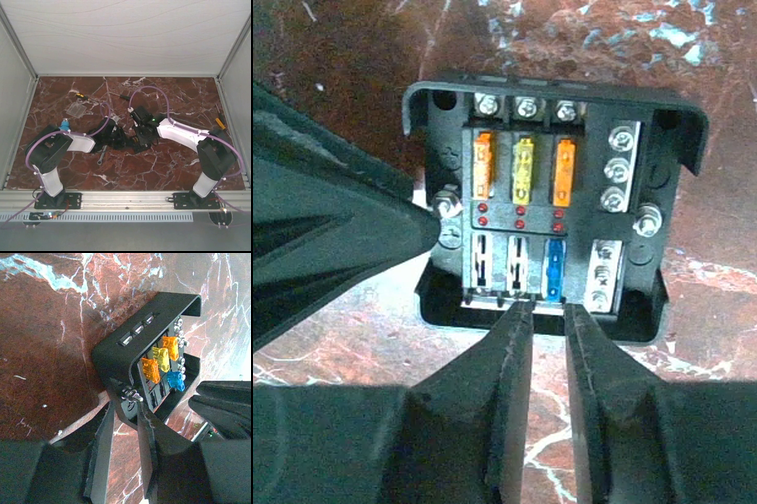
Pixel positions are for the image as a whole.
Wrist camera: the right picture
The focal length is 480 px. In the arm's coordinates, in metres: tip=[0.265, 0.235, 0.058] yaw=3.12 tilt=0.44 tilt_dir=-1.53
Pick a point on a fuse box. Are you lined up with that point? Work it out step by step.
Fuse box: at (555, 211)
Where the gripper would land: (537, 277)
Offset right in the picture ≈ 0.006 m
Offset up in the picture ≈ 0.024 m
Picture right, in the arm's axes = (cos(yaw), sin(yaw)) = (cos(3.12), sin(3.12)) = (-1.000, 0.022)
Picture up, in the arm's axes = (-sin(yaw), cos(yaw)) = (-0.022, -1.000)
Move = offset right × picture right + offset up × picture up = 0.006 × (-1.000, 0.022) + 0.024 × (-0.022, -1.000) = (-0.007, -0.024) m
Target = tip + move = (0.265, 0.235) + (-0.007, -0.024) = (0.258, 0.211) m
Distance to move = √((-0.007)² + (-0.024)²) = 0.025 m
Lined up (within 0.02 m)? 0.025 ≥ 0.02, so no
